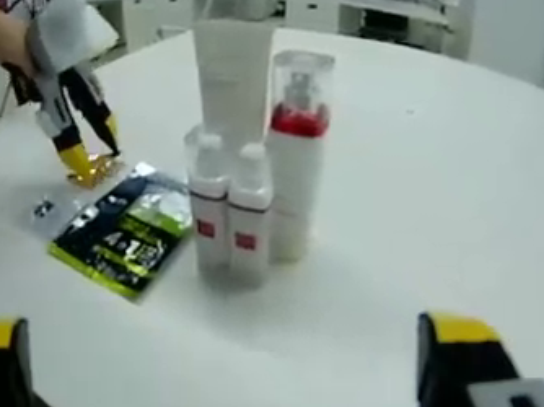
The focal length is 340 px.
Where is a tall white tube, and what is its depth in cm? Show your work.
Position in the image: (235, 80)
Endpoints: (199, 83), (268, 89)
Size in pixels = √((268 - 199)² + (89 - 83)²) = 69 px
True size ≈ 4.9 cm
Distance from the camera = focal length × true size / size in pixels = 340 × 4.9 / 69 = 24.1 cm
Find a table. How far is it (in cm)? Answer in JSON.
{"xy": [489, 204], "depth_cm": 31.6}
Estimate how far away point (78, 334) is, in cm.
21.9
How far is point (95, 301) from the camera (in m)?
0.25
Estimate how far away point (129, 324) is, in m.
0.23
